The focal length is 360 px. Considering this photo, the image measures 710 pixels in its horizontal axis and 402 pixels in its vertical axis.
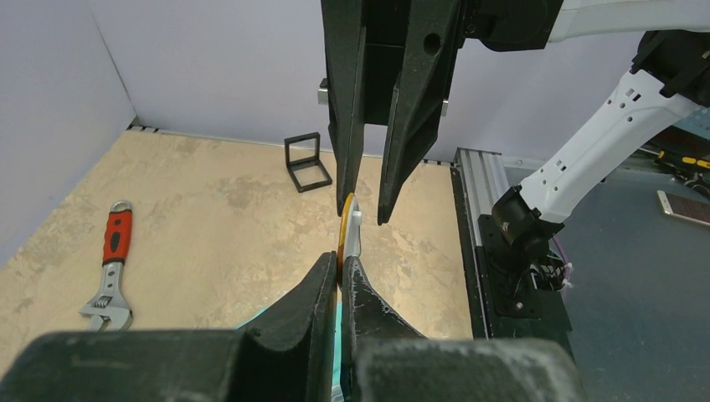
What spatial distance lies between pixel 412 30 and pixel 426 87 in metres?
0.025

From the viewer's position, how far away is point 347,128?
0.165 metres

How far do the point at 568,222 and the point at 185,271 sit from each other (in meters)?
0.683

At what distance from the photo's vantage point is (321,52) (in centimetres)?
67.6

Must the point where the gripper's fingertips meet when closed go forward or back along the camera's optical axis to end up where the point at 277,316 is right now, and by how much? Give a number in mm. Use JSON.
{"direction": "back", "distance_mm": 64}

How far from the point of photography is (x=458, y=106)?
738mm

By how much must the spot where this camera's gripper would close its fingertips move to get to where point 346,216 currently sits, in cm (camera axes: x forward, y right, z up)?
(0.4, 0.2, 1.9)

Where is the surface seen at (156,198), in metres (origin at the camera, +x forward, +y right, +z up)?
(0.650, -0.367, 0.008)

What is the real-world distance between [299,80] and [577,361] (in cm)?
66.9

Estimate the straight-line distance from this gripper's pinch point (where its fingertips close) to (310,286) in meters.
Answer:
0.044

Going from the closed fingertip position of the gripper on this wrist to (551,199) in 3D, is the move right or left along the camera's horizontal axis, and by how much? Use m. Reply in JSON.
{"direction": "right", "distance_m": 0.257}

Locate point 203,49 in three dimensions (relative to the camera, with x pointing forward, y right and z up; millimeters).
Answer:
(695, -304, 296)

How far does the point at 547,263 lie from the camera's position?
0.586 meters

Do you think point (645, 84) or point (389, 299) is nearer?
point (645, 84)

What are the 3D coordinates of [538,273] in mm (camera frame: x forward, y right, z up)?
(584, 292, -115)

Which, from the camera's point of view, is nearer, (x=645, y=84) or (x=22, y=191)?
(x=645, y=84)

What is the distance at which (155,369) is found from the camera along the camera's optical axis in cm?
3.1

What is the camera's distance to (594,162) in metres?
0.429

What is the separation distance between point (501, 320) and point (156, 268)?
0.530 meters

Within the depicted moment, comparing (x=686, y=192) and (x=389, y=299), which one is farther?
(x=686, y=192)

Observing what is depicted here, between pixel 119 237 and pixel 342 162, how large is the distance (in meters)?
0.554

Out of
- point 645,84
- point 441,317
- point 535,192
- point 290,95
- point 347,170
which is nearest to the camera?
point 347,170

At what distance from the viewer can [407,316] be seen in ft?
1.752

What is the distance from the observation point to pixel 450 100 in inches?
28.67

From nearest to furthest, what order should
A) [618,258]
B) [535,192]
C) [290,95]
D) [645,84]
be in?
[645,84]
[535,192]
[618,258]
[290,95]

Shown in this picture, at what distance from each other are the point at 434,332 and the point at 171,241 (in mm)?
440

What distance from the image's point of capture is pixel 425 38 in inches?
6.29
